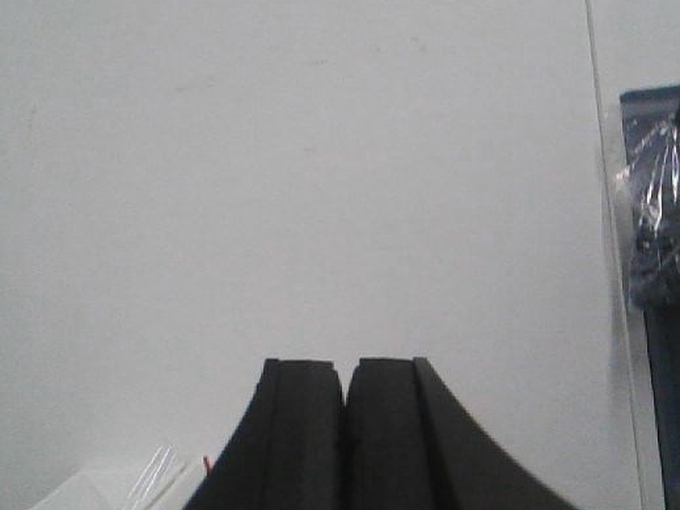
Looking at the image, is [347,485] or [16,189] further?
[16,189]

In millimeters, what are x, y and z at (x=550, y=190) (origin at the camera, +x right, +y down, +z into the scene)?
(288, -88, 880)

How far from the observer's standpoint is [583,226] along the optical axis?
87.7cm

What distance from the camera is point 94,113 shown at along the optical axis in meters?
0.917

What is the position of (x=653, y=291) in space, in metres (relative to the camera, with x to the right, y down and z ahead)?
(0.403, 0.047, 0.837)

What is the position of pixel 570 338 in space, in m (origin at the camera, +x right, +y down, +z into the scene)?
(0.311, 0.113, 0.880)

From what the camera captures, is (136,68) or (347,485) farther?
(136,68)

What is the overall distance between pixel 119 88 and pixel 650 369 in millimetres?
818

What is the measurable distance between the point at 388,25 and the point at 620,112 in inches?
13.51

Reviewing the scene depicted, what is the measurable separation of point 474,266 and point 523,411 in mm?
205

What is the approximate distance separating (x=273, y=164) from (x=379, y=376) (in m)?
0.815

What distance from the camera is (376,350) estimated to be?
0.892 m

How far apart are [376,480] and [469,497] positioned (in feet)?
0.044

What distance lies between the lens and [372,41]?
0.898 m

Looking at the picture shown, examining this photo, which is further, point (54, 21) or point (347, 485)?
point (54, 21)

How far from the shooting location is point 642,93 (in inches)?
35.16

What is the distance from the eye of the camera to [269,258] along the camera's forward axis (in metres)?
0.903

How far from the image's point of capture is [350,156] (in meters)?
0.896

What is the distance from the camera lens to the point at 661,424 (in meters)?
0.850

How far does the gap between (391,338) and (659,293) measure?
35.1 cm

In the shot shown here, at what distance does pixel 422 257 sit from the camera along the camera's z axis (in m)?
0.890
